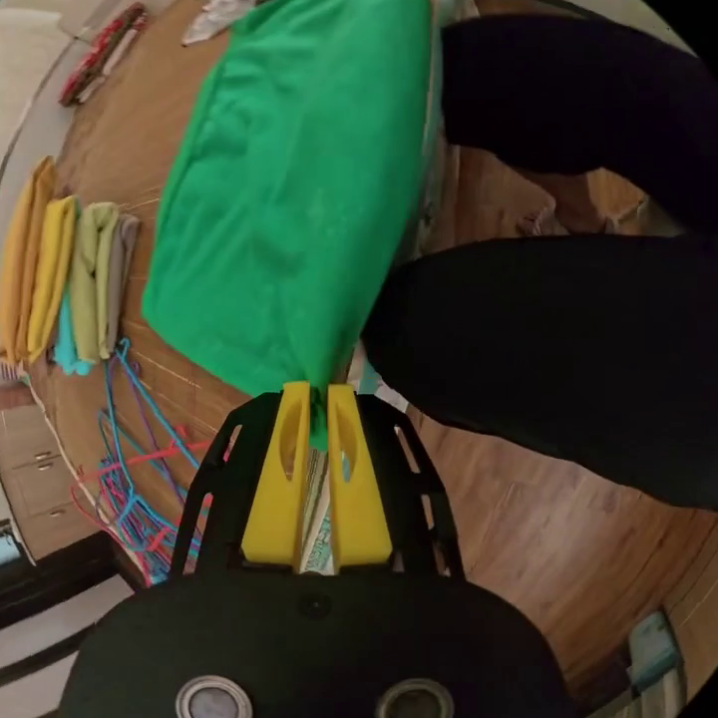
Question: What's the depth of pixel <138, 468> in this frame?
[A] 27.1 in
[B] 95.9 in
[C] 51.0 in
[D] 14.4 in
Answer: [D] 14.4 in

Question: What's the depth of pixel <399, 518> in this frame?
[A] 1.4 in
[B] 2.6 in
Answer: [B] 2.6 in

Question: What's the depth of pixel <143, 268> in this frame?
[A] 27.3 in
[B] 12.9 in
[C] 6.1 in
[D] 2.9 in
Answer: [B] 12.9 in

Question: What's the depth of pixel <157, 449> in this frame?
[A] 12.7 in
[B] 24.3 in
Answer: [A] 12.7 in

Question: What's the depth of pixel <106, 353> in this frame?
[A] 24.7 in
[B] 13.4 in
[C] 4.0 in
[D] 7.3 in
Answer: [B] 13.4 in

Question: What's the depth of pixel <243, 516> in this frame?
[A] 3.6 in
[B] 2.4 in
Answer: [B] 2.4 in

